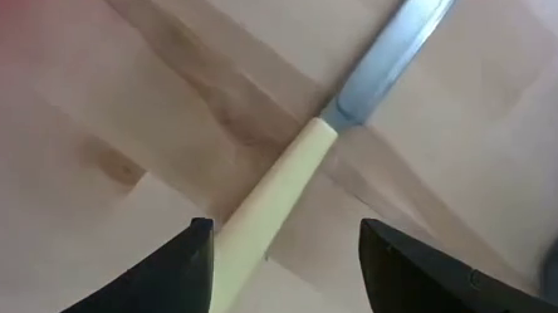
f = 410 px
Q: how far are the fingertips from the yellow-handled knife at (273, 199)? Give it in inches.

1.3 inches.

